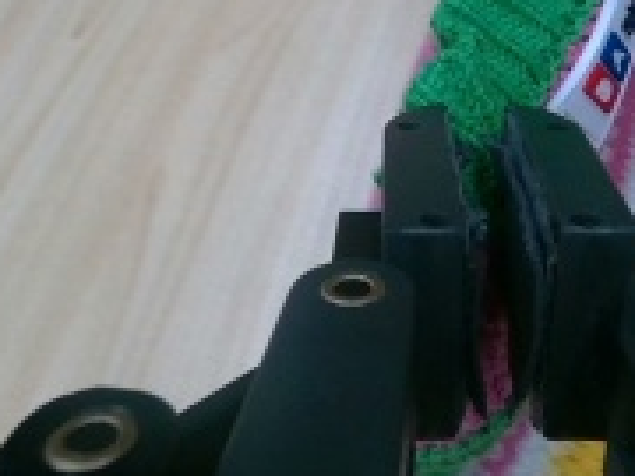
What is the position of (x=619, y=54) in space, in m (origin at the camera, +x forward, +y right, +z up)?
(0.126, 0.053, 0.032)

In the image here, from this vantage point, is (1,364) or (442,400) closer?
(442,400)

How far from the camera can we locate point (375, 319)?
0.234ft

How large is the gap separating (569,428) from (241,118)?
16.8cm

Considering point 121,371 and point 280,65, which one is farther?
point 280,65

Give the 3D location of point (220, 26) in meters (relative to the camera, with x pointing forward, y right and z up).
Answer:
(0.252, -0.031, 0.069)

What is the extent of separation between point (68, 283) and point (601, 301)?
0.19 metres

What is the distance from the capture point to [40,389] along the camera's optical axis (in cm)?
22.3

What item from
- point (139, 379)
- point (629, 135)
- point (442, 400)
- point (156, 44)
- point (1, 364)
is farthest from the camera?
point (156, 44)

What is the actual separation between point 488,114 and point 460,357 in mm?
53

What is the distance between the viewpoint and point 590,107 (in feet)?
0.41

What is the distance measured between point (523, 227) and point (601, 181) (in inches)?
0.41

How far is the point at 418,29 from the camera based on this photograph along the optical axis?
219 millimetres

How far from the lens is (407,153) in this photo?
0.10 m

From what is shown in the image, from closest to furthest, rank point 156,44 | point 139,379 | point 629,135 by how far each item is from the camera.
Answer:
point 629,135 → point 139,379 → point 156,44

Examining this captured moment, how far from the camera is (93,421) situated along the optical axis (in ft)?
0.21

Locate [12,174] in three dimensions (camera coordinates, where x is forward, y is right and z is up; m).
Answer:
(0.262, -0.098, 0.021)

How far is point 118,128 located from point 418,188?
0.18 metres

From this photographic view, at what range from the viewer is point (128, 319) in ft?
0.72

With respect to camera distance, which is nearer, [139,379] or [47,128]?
[139,379]

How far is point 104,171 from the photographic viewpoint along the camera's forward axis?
24.6 centimetres

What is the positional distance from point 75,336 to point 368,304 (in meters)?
0.17

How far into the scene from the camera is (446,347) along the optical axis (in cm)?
8.3
